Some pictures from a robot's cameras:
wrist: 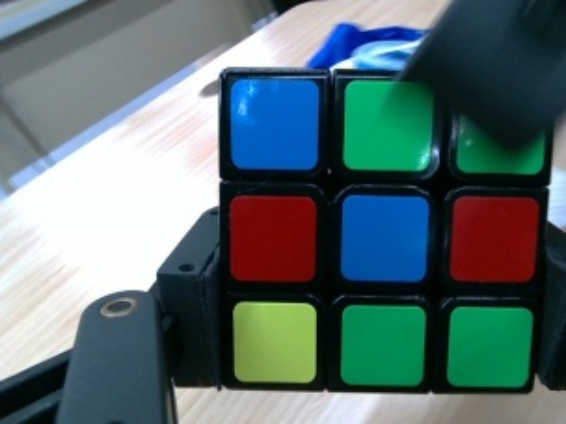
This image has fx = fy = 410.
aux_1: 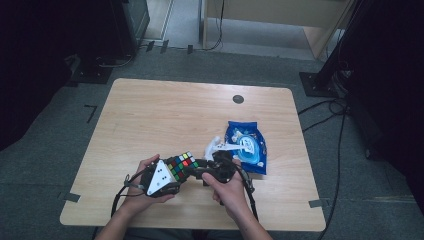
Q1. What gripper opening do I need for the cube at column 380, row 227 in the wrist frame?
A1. About 0.017 m, judging by the image.

